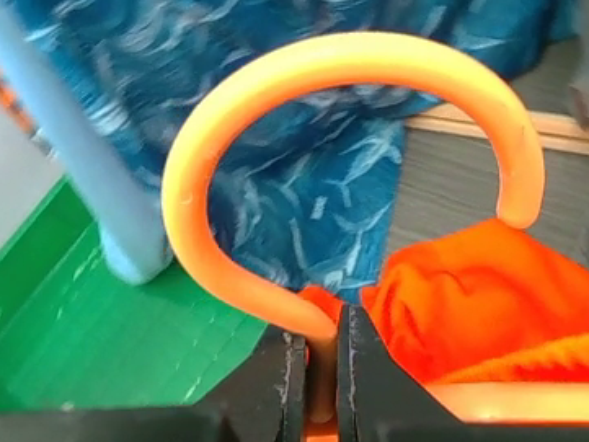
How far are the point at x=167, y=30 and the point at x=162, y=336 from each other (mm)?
316 millimeters
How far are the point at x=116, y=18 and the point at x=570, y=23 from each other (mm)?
439 millimeters
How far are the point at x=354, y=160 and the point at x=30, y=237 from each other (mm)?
336 millimeters
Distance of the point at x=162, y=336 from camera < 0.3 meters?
Nope
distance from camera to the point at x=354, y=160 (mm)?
636 millimeters
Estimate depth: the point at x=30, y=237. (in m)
0.661 meters
